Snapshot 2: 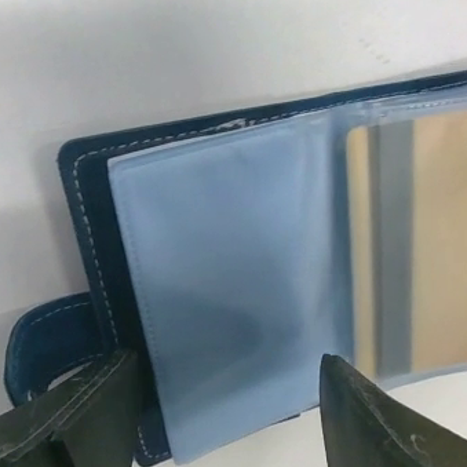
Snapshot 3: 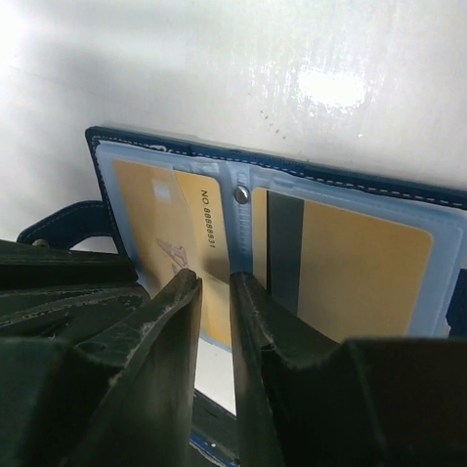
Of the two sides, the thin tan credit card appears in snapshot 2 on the right.
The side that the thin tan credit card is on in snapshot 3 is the right.
